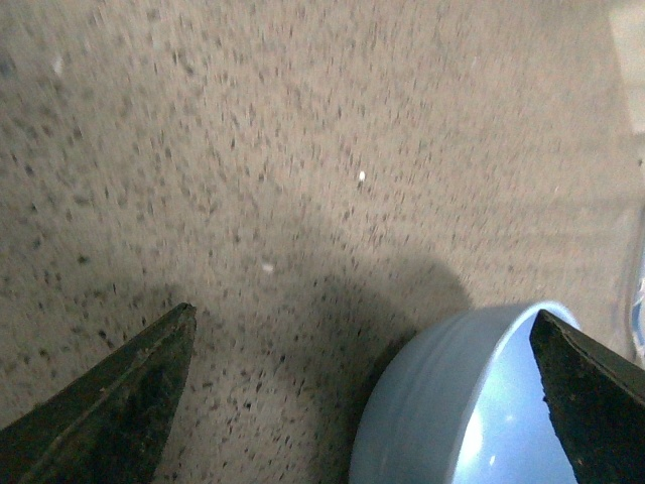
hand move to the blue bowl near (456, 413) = 25 millimeters right; 24 millimeters down; 10 millimeters back.
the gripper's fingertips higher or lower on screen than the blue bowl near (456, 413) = Higher.
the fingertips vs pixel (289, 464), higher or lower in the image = Higher.
